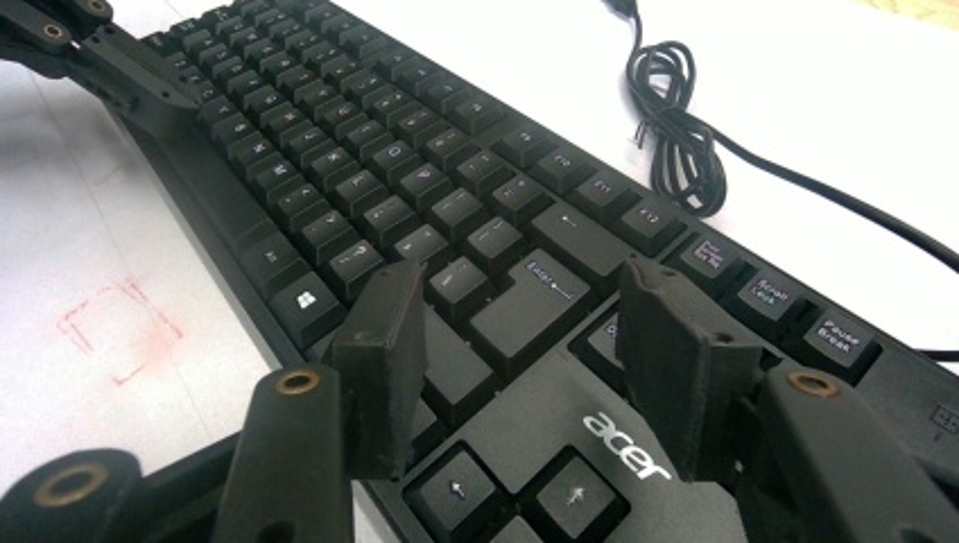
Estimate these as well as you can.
For the keyboard at (351,164) to get to the Enter key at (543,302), it must be dragged across the image to the right.
Looking at the image, the keyboard at (351,164) is positioned relative to the Enter key in this vertical direction: up.
